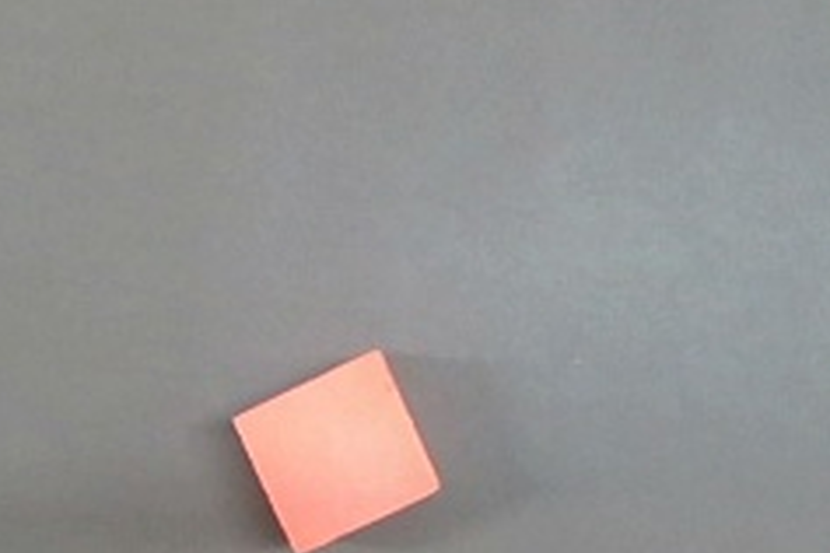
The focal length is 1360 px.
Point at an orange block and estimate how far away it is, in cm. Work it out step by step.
Pixel: (337, 449)
Edges: (262, 487), (412, 419)
Span in the image = sqrt((412 - 262)^2 + (487 - 419)^2) = 165 px
Physical span: about 6.3 cm
Depth = focal length * physical span / span in the image = 1360 * 6.3 / 165 = 51.9 cm
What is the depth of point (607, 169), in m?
0.563
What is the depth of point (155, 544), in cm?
58.3
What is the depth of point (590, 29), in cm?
55.9
